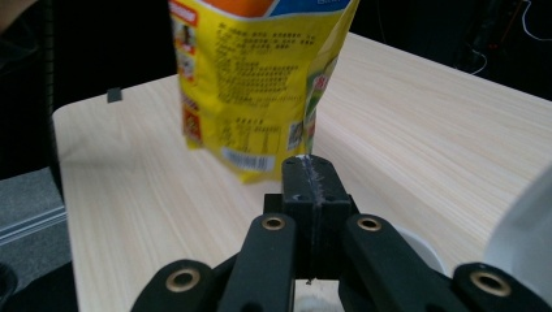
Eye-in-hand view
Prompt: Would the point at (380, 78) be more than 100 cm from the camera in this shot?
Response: No.

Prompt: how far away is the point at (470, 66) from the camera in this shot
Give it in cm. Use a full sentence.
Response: Along the camera's viewing axis, the point at (470, 66) is 138.9 cm out.

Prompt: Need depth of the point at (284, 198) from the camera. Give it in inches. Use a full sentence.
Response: In this image, the depth of the point at (284, 198) is roughly 3.2 in.

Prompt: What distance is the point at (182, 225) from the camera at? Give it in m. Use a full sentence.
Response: From where the picture was taken, the point at (182, 225) is about 0.258 m away.

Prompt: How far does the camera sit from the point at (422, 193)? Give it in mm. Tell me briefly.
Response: The point at (422, 193) sits 280 mm from the camera.

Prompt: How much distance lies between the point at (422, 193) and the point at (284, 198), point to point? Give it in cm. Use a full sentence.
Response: The direct distance between the point at (422, 193) and the point at (284, 198) works out to 24.7 cm.

